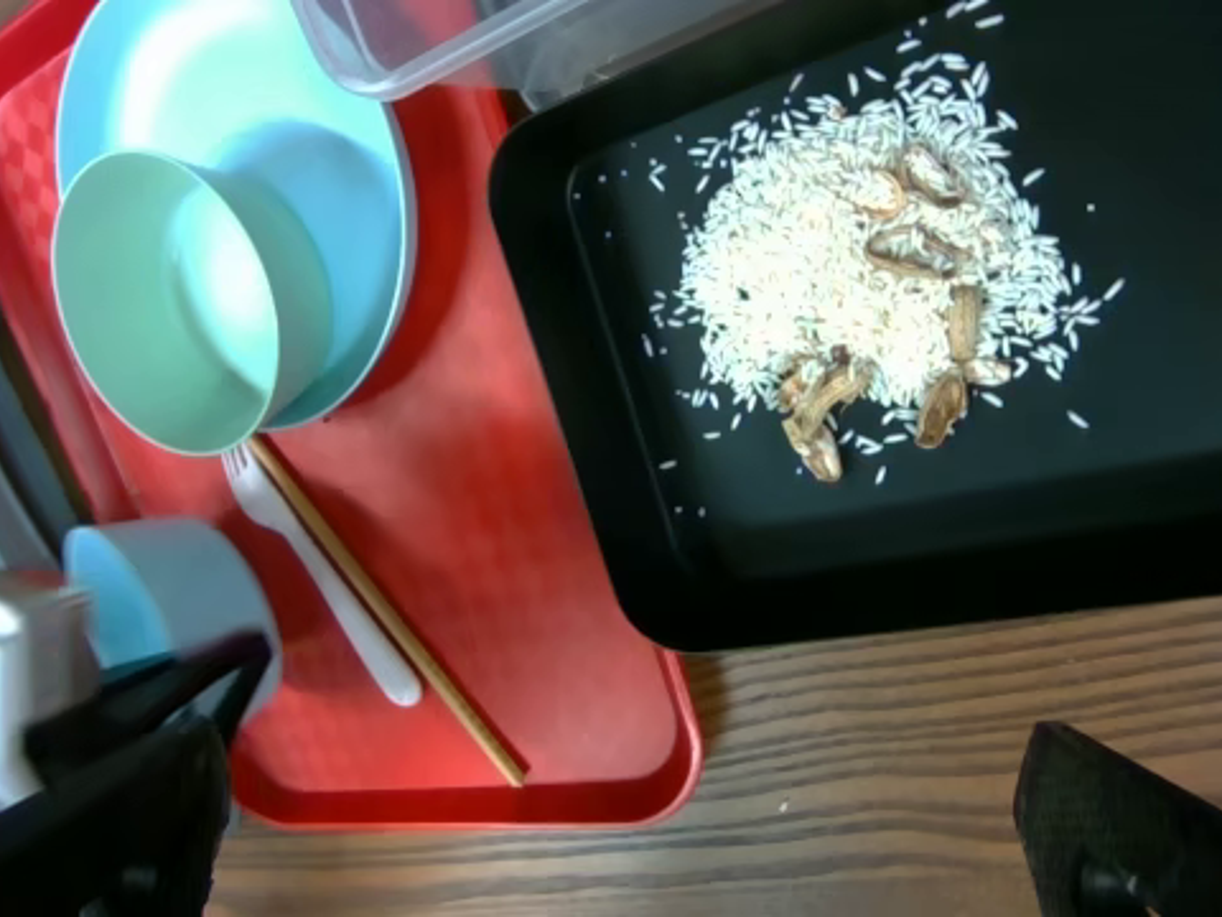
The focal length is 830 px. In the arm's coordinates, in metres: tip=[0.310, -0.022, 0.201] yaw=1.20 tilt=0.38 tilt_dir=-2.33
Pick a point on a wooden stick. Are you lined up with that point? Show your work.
Wooden stick: pixel (281, 475)
Going straight down, the gripper lands at: (830, 402)
Error right in the image ~ -0.246 m
Error up in the image ~ -0.057 m
Image right, in the arm's axes = (cos(yaw), sin(yaw)) = (cos(1.20), sin(1.20)) = (0.362, 0.932)
Image up, in the arm's axes = (-sin(yaw), cos(yaw)) = (-0.932, 0.362)
Move = error right * image right + error up * image up = -0.246 * (0.362, 0.932) + (-0.057) * (-0.932, 0.362) = (-0.036, -0.250) m
New position = tip + move = (0.310, -0.022) + (-0.036, -0.250) = (0.274, -0.272) m
Distance to move = sqrt((-0.036)**2 + (-0.250)**2) = 0.253 m
Lined up (within 0.02 m)? 0.253 >= 0.02, so no
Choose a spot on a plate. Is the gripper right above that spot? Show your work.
Plate: pixel (197, 80)
Going straight down, the gripper lands at: (830, 402)
Error right in the image ~ -0.264 m
Error up in the image ~ 0.113 m
Image right, in the arm's axes = (cos(yaw), sin(yaw)) = (cos(1.20), sin(1.20)) = (0.362, 0.932)
Image up, in the arm's axes = (-sin(yaw), cos(yaw)) = (-0.932, 0.362)
Move = error right * image right + error up * image up = -0.264 * (0.362, 0.932) + 0.113 * (-0.932, 0.362) = (-0.201, -0.205) m
New position = tip + move = (0.310, -0.022) + (-0.201, -0.205) = (0.109, -0.227) m
Distance to move = sqrt((-0.201)**2 + (-0.205)**2) = 0.287 m
Lined up (within 0.02 m)? 0.287 >= 0.02, so no
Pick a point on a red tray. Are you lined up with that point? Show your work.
Red tray: pixel (434, 469)
Going straight down, the gripper lands at: (830, 402)
Error right in the image ~ -0.166 m
Error up in the image ~ -0.046 m
Image right, in the arm's axes = (cos(yaw), sin(yaw)) = (cos(1.20), sin(1.20)) = (0.362, 0.932)
Image up, in the arm's axes = (-sin(yaw), cos(yaw)) = (-0.932, 0.362)
Move = error right * image right + error up * image up = -0.166 * (0.362, 0.932) + (-0.046) * (-0.932, 0.362) = (-0.017, -0.171) m
New position = tip + move = (0.310, -0.022) + (-0.017, -0.171) = (0.293, -0.193) m
Distance to move = sqrt((-0.017)**2 + (-0.171)**2) = 0.172 m
Lined up (within 0.02 m)? 0.172 >= 0.02, so no
